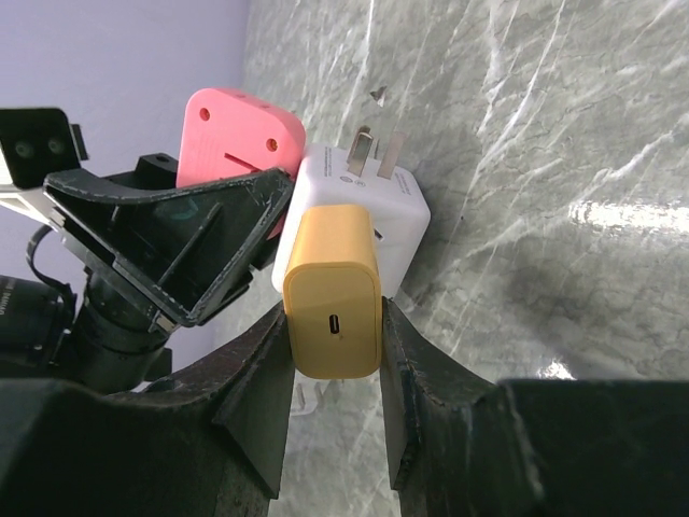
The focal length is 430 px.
[request] Would a camera move just long enough to touch the white charger be too short to touch the yellow plug located at column 331, row 288?
[reply] no
[request] Bucketing x into two bins where bin 0 is the right half, which does the pink plug located at column 235, row 135 fall in, column 0 or column 1?
[reply] column 1
[request] For which would a laser rangefinder at the camera measure a longer light flight time: the yellow plug located at column 331, row 288 or the pink plug located at column 235, row 135?
[reply] the pink plug
